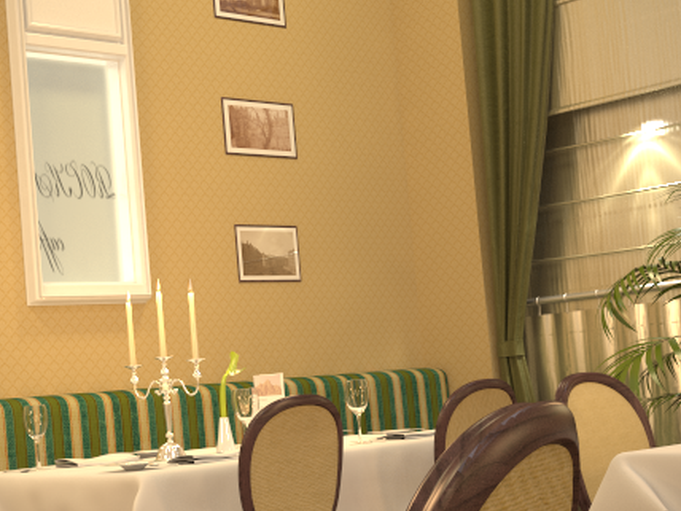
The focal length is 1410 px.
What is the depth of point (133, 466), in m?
4.440
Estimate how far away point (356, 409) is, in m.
5.010
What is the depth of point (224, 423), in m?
5.235
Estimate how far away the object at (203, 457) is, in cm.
465.5
